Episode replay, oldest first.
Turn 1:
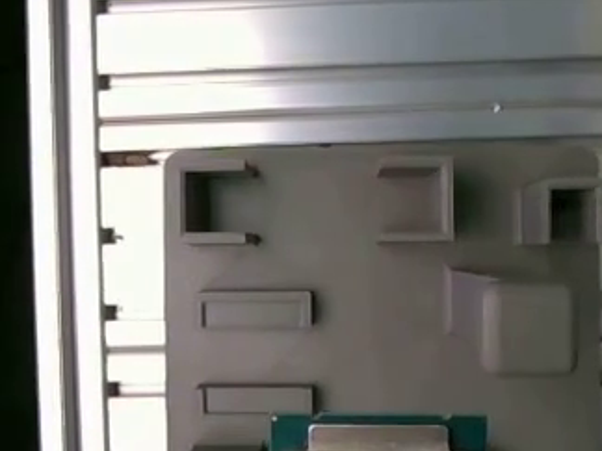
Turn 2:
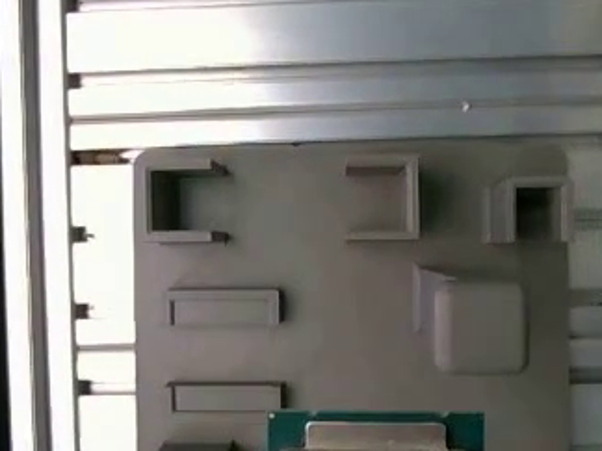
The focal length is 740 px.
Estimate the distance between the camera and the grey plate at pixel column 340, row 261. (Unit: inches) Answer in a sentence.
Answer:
The grey plate at pixel column 340, row 261 appears at a camera distance of 14.5 inches.
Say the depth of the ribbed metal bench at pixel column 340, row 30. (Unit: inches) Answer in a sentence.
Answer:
The camera's distance to the ribbed metal bench at pixel column 340, row 30 comes out to 14.8 inches.
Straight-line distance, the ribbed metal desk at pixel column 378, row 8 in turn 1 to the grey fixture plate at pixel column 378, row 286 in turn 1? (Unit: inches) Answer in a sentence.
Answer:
The distance from the ribbed metal desk at pixel column 378, row 8 in turn 1 to the grey fixture plate at pixel column 378, row 286 in turn 1 is 5.6 inches.
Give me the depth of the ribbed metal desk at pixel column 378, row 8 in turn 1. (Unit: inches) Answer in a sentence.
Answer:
In camera coordinates, the ribbed metal desk at pixel column 378, row 8 in turn 1 has a depth of 14.8 inches.
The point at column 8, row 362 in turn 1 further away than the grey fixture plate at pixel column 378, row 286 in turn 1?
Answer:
yes
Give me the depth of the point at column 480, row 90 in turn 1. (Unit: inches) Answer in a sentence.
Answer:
Measured from the camera, the point at column 480, row 90 in turn 1 is 14.7 inches away.
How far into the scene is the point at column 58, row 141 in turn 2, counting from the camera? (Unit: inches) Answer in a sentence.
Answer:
Measured from the camera, the point at column 58, row 141 in turn 2 is 15.2 inches away.
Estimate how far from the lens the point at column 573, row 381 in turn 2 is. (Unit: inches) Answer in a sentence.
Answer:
From the look of it, the point at column 573, row 381 in turn 2 is 14.4 inches from the camera.
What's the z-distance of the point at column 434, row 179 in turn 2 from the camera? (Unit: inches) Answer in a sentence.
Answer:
The z-distance from the camera to the point at column 434, row 179 in turn 2 is 14.5 inches.
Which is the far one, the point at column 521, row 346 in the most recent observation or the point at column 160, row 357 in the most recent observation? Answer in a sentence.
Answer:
Of the point at column 521, row 346 in the most recent observation and the point at column 160, row 357 in the most recent observation, the one sitting further away is the point at column 160, row 357 in the most recent observation.
